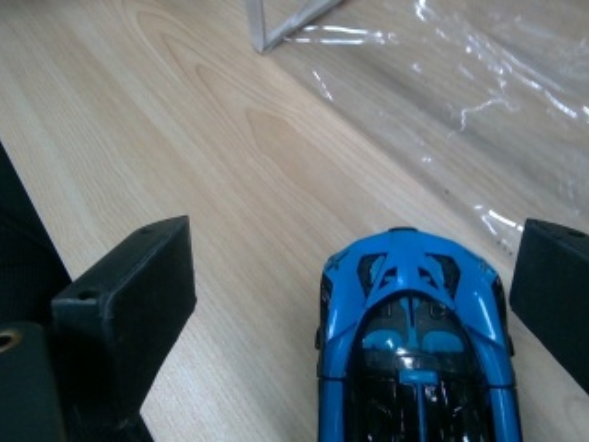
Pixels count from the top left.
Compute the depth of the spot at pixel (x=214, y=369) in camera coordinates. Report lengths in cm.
16.7 cm.
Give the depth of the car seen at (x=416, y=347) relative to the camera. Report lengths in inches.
5.3 in.
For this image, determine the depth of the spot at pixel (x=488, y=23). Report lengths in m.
0.245 m.
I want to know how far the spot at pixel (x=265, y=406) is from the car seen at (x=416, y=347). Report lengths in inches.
2.5 in.
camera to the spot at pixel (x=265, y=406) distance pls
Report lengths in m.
0.157 m.
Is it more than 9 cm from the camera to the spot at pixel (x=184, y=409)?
Yes.
